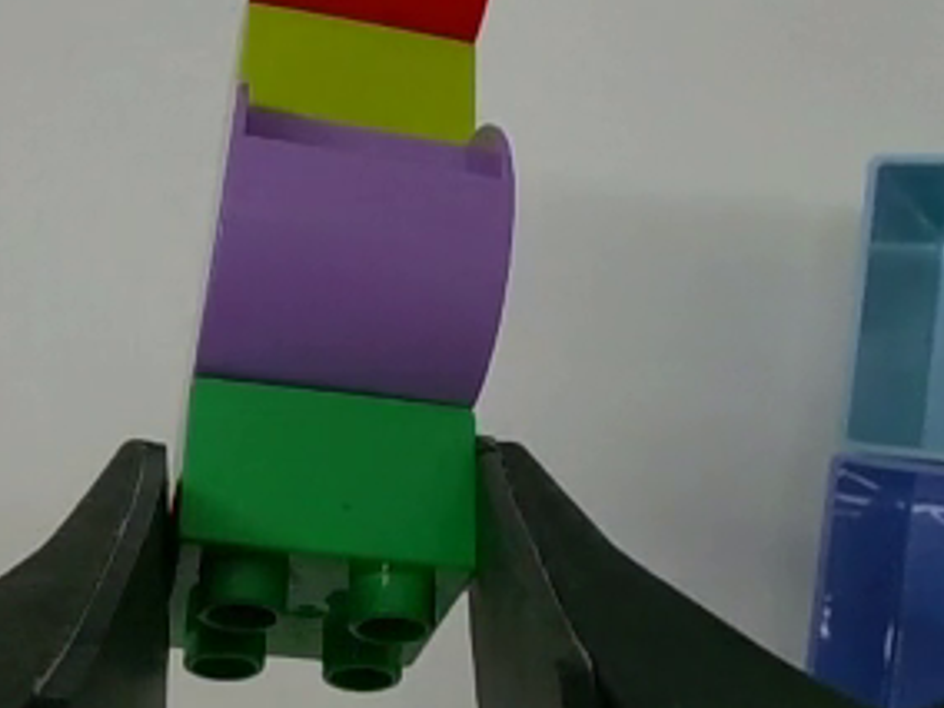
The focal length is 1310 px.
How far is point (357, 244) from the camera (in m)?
0.139
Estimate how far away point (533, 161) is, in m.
0.472
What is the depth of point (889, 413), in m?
0.337
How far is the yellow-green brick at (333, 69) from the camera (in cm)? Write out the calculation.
Real span ~ 3.0 cm
Opposite edges: (244, 53), (473, 95)
Apparent span = sqrt((473 - 244)**2 + (95 - 53)**2) = 233 px
Depth = focal length * real span / apparent span = 1310 * 3.0 / 233 = 16.9 cm
